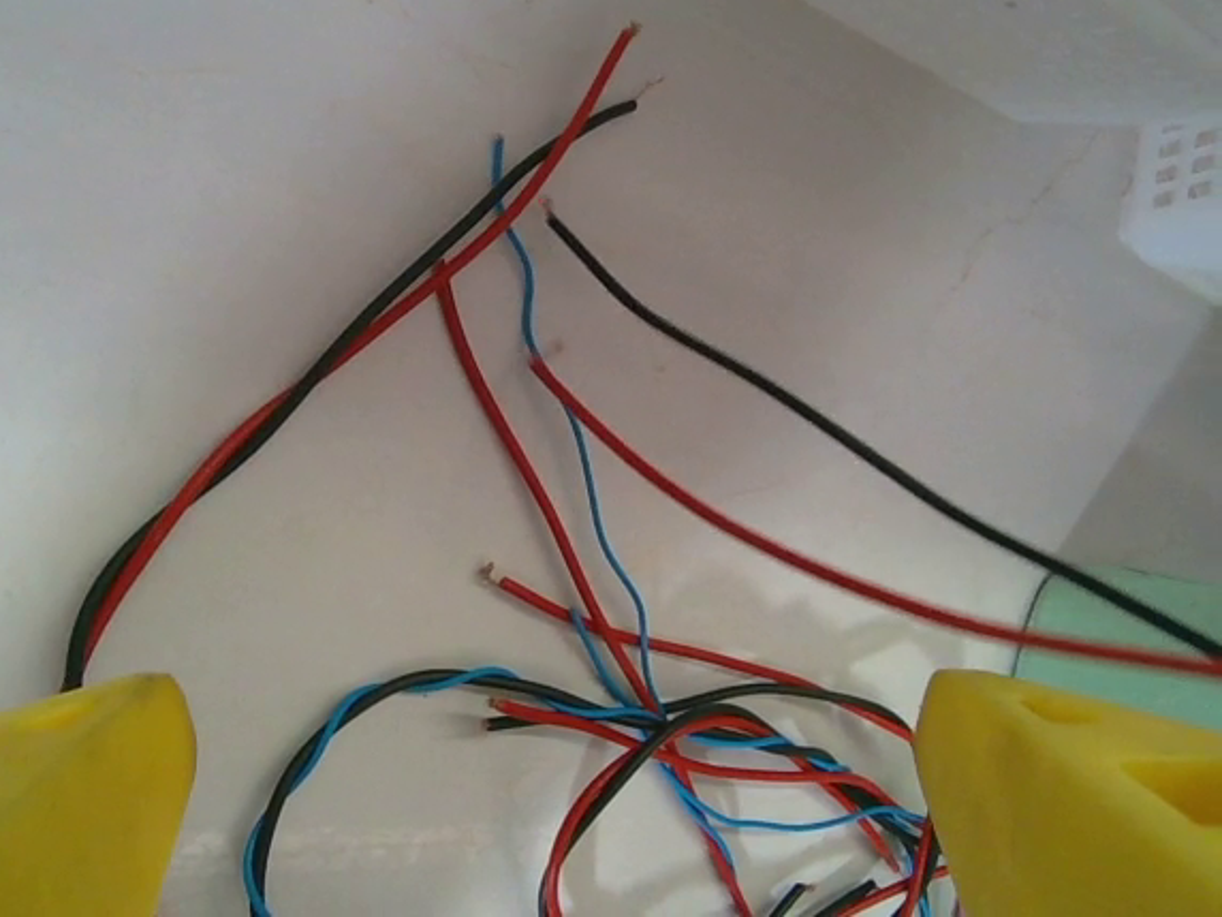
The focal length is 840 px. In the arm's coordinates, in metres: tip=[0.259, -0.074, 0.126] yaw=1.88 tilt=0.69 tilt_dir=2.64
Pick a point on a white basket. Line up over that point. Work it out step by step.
White basket: pixel (1067, 7)
Spot straight below the gripper: (299, 564)
Offset right in the picture ≈ 0.151 m
Offset up in the picture ≈ 0.124 m
Picture right, in the arm's axes = (cos(yaw), sin(yaw)) = (cos(1.88), sin(1.88)) = (-0.304, 0.953)
Picture up, in the arm's axes = (-sin(yaw), cos(yaw)) = (-0.953, -0.304)
Move = offset right · picture right + offset up · picture up = 0.151 · (-0.304, 0.953) + 0.124 · (-0.953, -0.304) = (-0.164, 0.106) m
Target = tip + move = (0.259, -0.074) + (-0.164, 0.106) = (0.095, 0.032) m
Distance to move = √((-0.164)² + 0.106²) = 0.195 m
Lined up before moving (within 0.02 m)? 0.195 ≥ 0.02, so no
